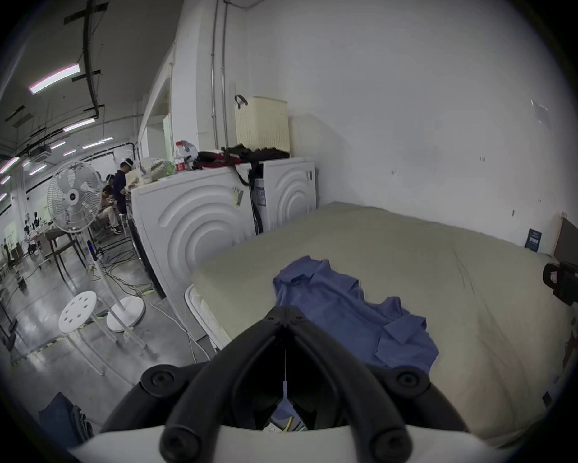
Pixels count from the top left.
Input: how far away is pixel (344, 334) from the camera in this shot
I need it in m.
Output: about 0.333 m
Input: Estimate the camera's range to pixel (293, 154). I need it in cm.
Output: about 155.2 cm
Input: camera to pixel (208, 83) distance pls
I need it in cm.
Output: about 119.7 cm
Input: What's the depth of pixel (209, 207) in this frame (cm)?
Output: about 71.1 cm
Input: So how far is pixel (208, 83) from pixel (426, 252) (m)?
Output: about 2.111 m
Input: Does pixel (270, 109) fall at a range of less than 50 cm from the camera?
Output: no
